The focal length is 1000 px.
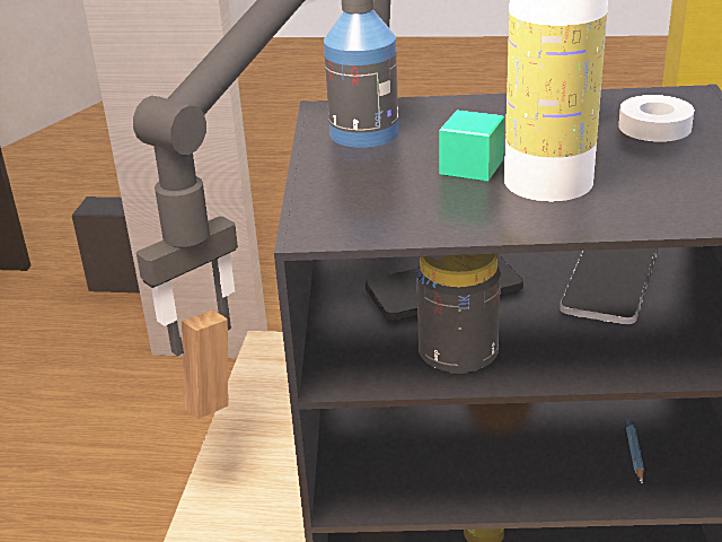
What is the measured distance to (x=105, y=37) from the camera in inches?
103.26

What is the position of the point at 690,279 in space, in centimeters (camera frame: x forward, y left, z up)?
(99.7, -33.0, -0.8)

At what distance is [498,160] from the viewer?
0.89 m

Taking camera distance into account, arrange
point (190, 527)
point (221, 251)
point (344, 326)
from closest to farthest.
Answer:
point (344, 326) < point (221, 251) < point (190, 527)

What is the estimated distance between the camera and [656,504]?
943mm

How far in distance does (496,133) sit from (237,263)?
6.991ft

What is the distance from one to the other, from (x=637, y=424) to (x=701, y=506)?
12.4 cm

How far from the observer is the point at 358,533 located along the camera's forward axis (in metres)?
1.13

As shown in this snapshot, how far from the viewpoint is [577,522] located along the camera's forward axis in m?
0.93

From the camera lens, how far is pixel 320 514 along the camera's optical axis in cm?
95.3

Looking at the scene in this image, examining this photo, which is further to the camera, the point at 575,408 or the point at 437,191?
the point at 575,408

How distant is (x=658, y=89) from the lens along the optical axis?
1031 millimetres

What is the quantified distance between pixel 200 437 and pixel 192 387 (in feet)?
5.31

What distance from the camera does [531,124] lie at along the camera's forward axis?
0.81 m

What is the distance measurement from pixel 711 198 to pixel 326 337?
36.4cm

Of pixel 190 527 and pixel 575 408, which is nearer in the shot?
pixel 575 408

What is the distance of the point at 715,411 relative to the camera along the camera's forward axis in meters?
1.05

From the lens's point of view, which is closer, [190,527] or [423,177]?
[423,177]

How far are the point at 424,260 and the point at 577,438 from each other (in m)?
0.31

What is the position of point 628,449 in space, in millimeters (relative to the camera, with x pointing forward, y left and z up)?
(1008, -271, -181)

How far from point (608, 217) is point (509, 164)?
0.316ft

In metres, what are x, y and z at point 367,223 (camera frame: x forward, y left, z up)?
(0.817, -0.005, 0.039)

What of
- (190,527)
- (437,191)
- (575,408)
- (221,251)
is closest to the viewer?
(437,191)
